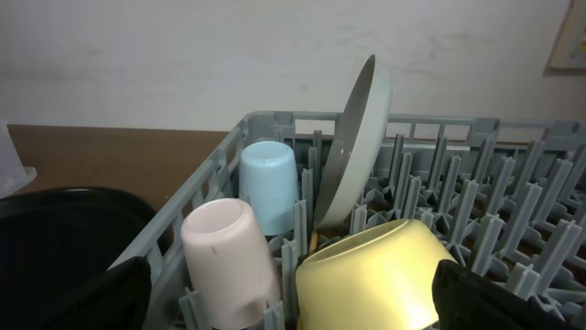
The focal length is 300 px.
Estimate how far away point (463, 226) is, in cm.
31.0
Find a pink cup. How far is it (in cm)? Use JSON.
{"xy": [231, 266], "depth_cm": 21.5}
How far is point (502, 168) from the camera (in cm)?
32.8
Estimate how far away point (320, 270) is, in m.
0.188
